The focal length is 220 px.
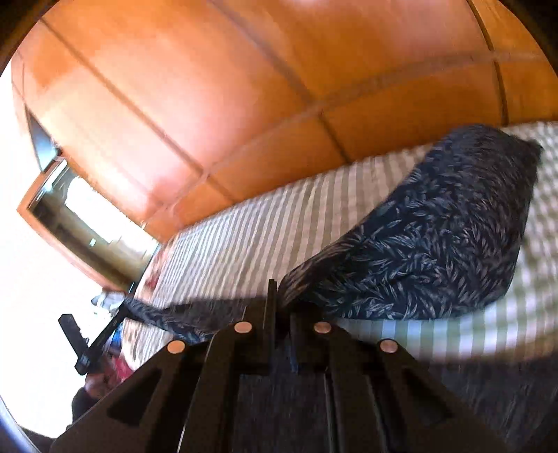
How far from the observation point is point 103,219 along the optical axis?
226.3 cm

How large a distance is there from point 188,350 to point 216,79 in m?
0.480

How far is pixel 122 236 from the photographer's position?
2.495m

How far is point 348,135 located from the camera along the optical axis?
397mm

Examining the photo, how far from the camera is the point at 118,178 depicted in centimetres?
77.4

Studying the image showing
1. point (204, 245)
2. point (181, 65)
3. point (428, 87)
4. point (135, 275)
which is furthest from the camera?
point (135, 275)

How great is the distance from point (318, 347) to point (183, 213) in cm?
89.0

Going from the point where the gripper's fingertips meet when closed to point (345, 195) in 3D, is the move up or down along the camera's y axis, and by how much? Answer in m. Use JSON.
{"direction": "up", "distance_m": 0.098}

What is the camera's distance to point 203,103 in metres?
0.413

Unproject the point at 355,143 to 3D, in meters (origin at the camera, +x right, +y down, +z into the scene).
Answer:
(0.160, -0.189, 0.406)

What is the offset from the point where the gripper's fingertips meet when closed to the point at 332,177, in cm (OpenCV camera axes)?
(9.8, -14.1, 26.1)

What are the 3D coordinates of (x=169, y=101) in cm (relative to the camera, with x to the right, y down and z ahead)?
(-28.3, -33.3, 41.6)

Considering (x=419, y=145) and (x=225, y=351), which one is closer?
(x=225, y=351)

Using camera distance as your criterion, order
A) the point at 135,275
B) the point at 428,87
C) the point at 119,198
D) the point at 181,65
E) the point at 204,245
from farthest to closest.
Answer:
the point at 135,275 → the point at 119,198 → the point at 204,245 → the point at 181,65 → the point at 428,87

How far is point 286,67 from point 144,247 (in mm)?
3163

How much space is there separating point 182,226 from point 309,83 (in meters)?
0.843

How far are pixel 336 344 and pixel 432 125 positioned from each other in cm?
44.1

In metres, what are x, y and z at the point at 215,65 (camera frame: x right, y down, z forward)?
(-0.133, -0.344, 0.325)

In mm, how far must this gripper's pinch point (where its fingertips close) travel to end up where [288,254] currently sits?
213

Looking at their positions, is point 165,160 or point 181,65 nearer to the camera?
point 181,65

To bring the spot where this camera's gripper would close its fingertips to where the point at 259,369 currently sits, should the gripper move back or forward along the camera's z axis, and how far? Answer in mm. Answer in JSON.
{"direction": "back", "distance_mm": 63}

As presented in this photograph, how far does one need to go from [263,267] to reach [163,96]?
0.490 meters

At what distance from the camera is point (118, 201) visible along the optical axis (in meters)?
0.971

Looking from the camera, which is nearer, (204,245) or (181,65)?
(181,65)

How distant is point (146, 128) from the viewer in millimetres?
501

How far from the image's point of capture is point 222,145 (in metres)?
0.512

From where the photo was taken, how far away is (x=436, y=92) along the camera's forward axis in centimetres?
24.5
